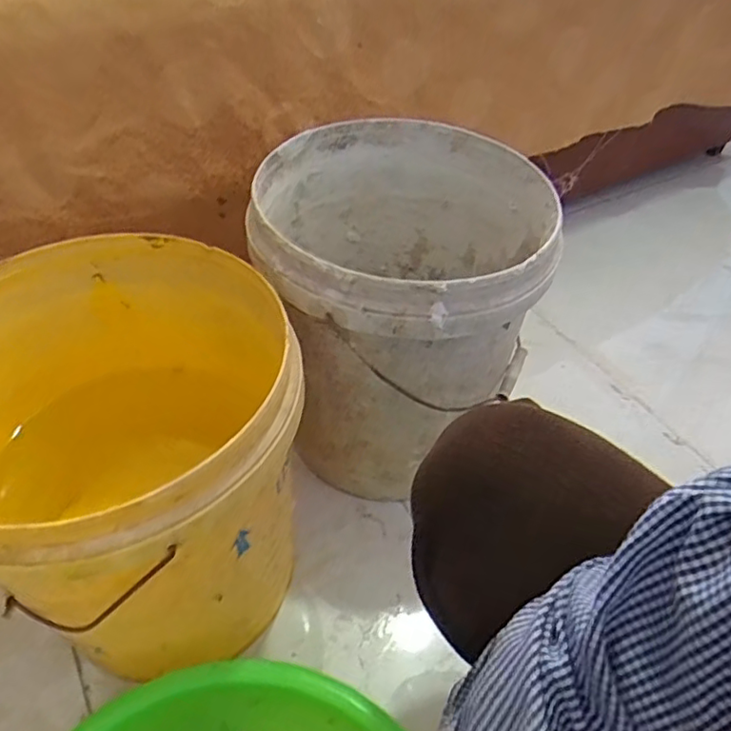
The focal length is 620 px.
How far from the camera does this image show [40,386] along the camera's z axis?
0.593m

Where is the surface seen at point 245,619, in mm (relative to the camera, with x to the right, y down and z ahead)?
(-121, 256, 621)

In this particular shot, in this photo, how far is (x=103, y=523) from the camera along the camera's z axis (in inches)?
14.75

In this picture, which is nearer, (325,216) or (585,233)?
(325,216)

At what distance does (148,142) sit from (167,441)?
346mm

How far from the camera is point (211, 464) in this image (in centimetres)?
40.8

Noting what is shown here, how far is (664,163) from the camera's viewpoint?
1246 millimetres

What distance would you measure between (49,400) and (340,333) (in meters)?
0.297

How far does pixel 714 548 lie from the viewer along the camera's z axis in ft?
0.774

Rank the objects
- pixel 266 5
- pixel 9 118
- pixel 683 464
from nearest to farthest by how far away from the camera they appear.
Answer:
pixel 9 118, pixel 266 5, pixel 683 464

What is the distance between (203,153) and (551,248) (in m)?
0.444

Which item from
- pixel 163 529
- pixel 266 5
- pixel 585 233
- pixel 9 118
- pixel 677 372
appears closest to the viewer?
pixel 163 529

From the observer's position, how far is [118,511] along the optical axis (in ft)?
1.233

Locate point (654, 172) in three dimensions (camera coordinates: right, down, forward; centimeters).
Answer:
(58.2, -38.8, 124.0)

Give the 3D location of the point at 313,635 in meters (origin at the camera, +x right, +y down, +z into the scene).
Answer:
(-0.057, 0.294, 0.671)

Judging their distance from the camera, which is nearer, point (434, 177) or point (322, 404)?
point (322, 404)

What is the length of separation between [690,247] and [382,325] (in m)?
0.988

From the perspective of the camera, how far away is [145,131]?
0.706 m

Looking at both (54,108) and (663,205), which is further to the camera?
(663,205)

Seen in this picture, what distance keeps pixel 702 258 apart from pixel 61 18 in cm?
119.1

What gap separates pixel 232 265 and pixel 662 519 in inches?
16.23

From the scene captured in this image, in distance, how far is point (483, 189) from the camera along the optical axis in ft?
2.371

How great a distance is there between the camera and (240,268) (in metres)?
0.546
